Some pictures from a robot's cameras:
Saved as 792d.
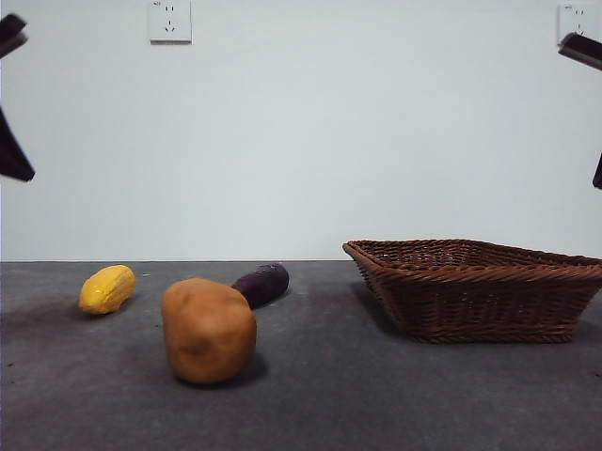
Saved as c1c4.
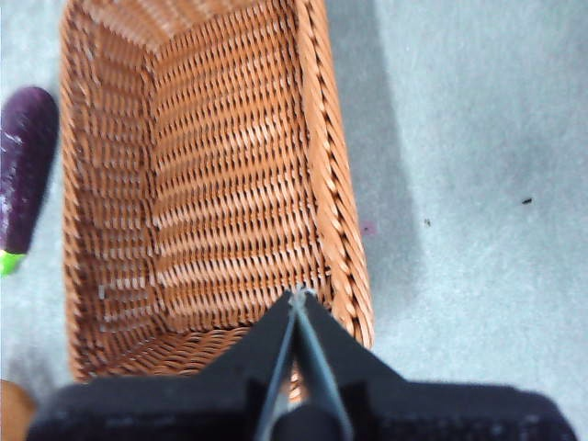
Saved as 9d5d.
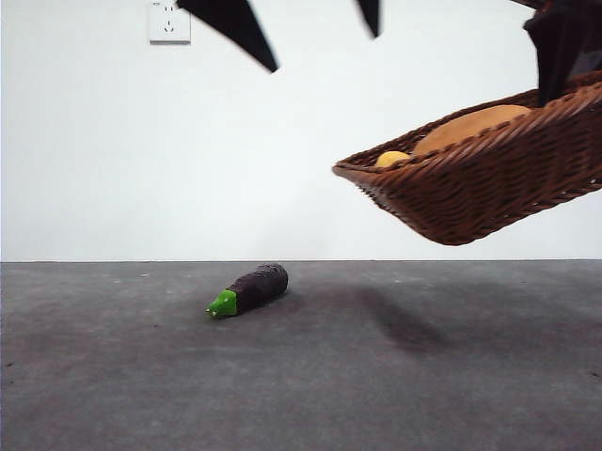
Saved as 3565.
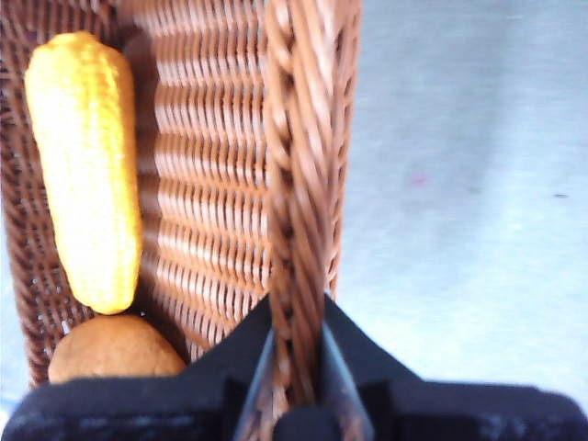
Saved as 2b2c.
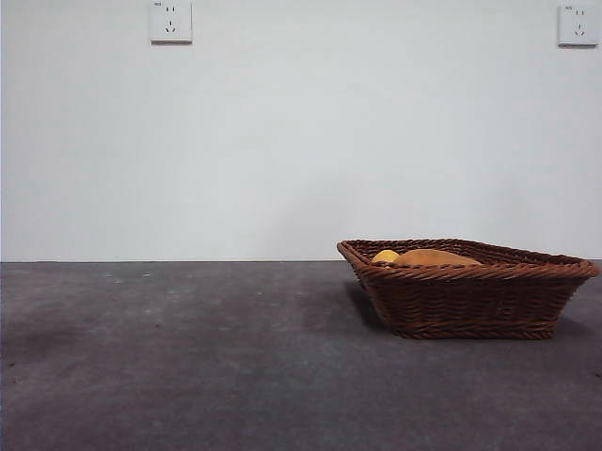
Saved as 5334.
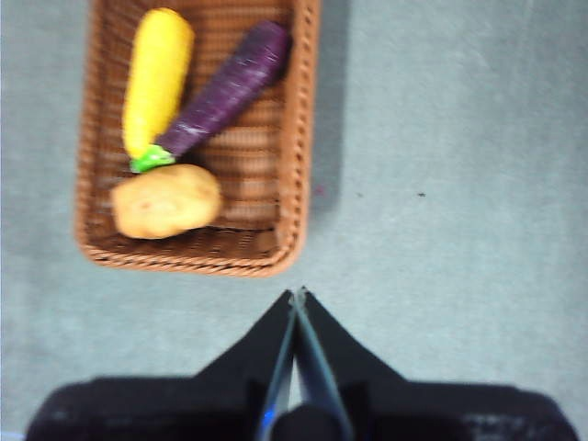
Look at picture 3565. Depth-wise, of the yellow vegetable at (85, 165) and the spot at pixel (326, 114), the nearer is the spot at pixel (326, 114).
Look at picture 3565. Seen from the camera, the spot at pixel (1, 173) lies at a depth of 22.0cm.
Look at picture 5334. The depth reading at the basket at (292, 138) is 32.3cm.
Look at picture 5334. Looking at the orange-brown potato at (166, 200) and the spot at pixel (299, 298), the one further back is the orange-brown potato at (166, 200).
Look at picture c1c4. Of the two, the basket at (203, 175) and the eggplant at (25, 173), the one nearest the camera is the basket.
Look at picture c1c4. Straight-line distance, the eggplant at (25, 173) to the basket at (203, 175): 17.4cm.
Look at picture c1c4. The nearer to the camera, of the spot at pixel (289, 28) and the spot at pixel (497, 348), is the spot at pixel (497, 348).
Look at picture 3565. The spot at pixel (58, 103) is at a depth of 18.6cm.
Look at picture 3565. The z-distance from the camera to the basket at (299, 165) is 9.8cm.
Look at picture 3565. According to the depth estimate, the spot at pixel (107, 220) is 20.6cm from the camera.
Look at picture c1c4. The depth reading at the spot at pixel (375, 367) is 8.4cm.
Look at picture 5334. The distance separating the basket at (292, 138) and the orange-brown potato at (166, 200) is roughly 10.9cm.
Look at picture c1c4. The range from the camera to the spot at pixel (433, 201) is 25.4cm.
